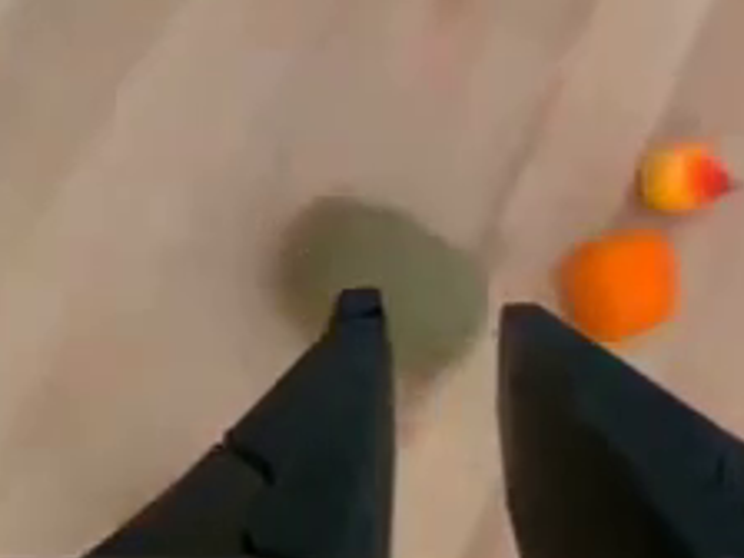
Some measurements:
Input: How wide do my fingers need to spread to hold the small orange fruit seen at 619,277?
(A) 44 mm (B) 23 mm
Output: A
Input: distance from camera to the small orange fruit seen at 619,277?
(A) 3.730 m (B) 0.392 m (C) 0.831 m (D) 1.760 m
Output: B
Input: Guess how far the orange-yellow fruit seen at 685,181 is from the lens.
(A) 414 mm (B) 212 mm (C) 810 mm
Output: A
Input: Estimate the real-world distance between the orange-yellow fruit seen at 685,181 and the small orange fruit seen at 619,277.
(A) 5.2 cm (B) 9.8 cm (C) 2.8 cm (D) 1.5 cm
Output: A
